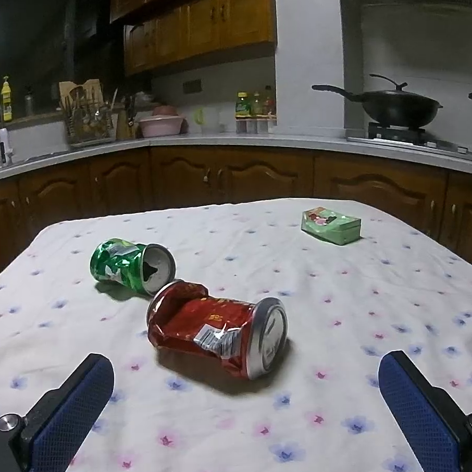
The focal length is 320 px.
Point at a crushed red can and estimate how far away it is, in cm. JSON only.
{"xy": [218, 334], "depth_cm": 20.5}
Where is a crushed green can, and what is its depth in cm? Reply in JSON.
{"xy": [132, 265], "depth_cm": 30.5}
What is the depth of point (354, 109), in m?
1.244
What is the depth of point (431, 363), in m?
0.215
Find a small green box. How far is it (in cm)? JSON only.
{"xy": [331, 226], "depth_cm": 46.0}
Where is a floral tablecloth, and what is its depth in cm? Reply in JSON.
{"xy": [259, 451], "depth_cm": 16.1}
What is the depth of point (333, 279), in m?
0.352
